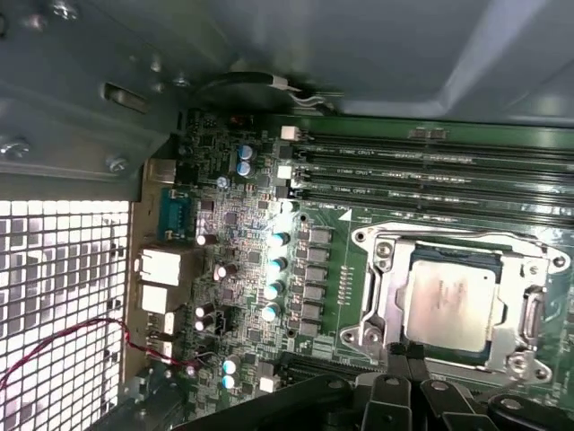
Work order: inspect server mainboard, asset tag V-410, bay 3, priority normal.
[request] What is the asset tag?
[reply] V-410
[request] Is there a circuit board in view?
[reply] Yes, there is.
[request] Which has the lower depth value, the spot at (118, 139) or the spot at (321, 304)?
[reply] The spot at (118, 139).
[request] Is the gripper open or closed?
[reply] Closed, or nearly so.
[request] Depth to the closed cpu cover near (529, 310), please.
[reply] ~16.7 centimeters.
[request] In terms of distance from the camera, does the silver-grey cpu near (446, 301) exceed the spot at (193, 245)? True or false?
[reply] False.
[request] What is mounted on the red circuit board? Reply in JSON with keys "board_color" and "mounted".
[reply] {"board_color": "green, not red", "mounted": "a processor in a metal frame, memory slots and small electronic components"}
